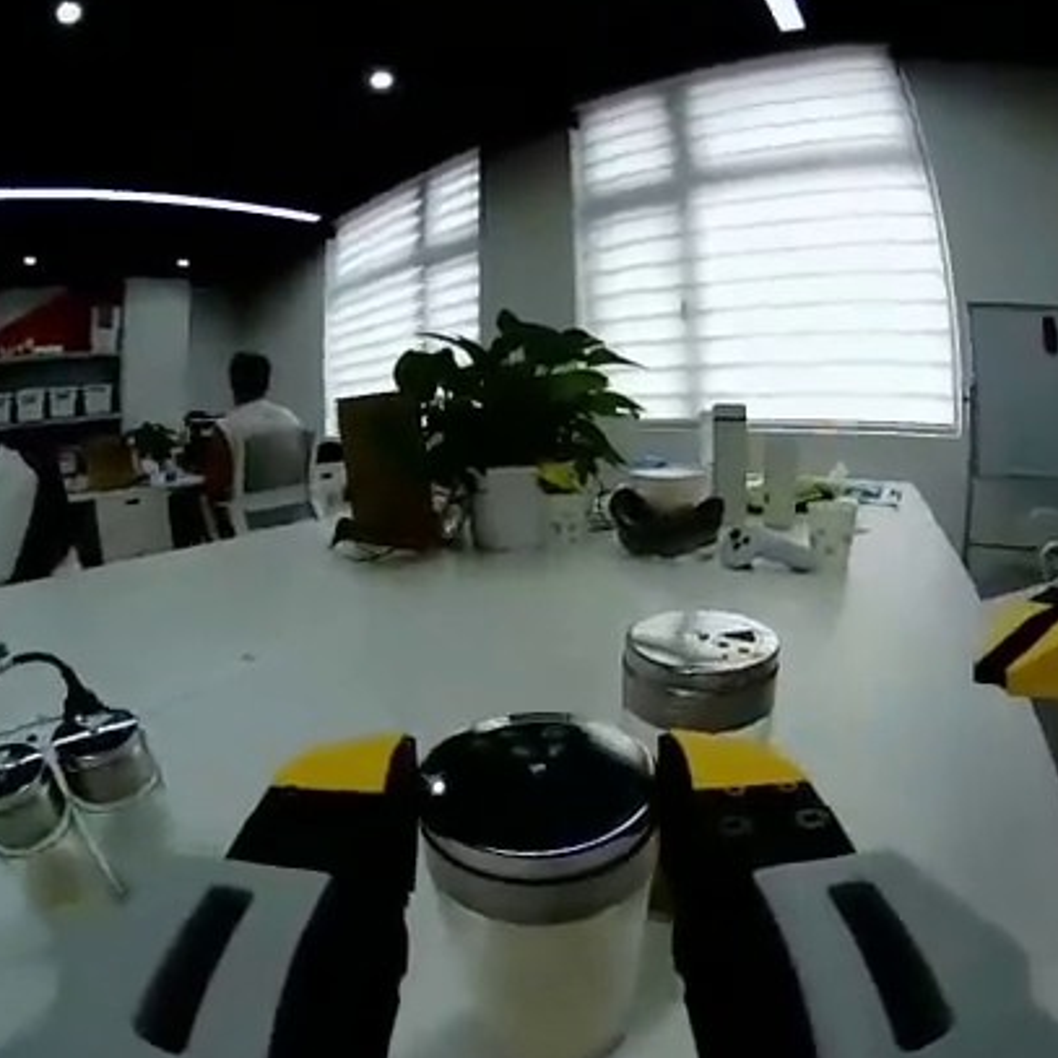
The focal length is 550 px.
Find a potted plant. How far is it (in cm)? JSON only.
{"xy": [516, 406], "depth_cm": 80.1}
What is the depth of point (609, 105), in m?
2.305
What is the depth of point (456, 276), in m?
3.098
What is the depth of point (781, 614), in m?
0.498
